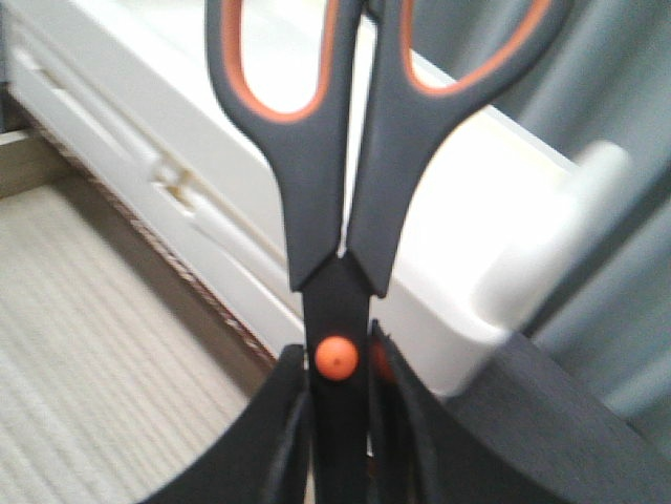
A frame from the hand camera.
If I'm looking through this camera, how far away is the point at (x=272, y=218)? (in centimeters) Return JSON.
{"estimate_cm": 24.0}

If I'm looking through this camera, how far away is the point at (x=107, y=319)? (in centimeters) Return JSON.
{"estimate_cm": 35.7}

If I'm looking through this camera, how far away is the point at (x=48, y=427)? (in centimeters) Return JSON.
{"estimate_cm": 29.7}

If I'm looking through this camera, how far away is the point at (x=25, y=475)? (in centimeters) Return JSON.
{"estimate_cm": 27.7}

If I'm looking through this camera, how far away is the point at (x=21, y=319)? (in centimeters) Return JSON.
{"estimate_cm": 33.5}

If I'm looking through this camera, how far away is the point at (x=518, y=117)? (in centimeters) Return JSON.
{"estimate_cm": 51.6}

